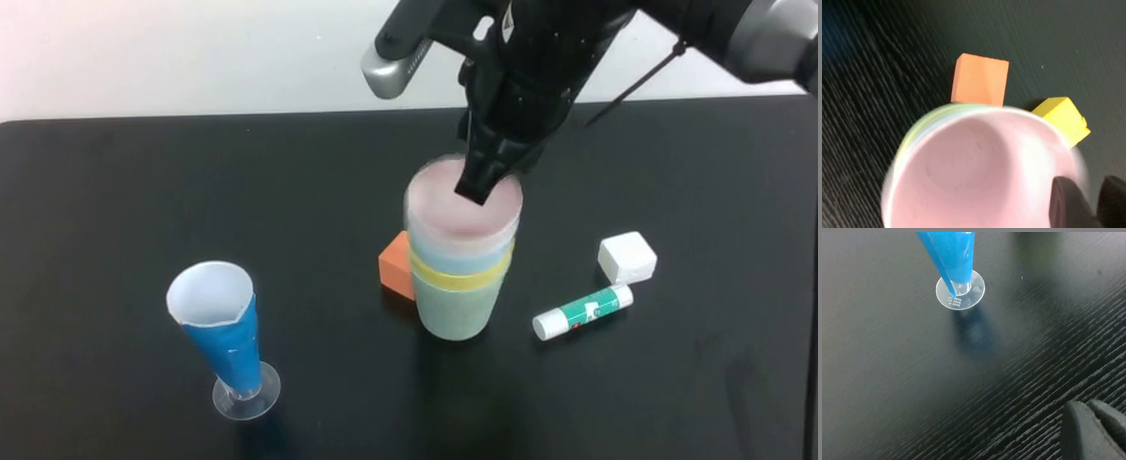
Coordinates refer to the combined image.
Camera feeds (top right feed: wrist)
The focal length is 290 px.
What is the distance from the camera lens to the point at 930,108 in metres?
0.240

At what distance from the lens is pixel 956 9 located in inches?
9.43

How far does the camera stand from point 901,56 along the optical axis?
234mm

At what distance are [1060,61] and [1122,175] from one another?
127 millimetres

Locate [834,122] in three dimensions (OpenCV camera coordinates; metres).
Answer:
(-0.105, 0.004, 0.226)

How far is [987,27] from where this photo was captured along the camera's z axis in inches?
9.75

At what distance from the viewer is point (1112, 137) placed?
10.81 inches

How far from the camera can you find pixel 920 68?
237 mm

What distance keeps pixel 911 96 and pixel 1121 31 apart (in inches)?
8.09

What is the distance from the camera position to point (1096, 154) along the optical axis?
0.272m

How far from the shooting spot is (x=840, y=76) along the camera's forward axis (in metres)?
0.225

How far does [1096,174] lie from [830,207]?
0.765 feet

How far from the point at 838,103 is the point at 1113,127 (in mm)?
245

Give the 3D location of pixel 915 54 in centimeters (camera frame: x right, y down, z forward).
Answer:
(-4.4, -5.1, 23.6)
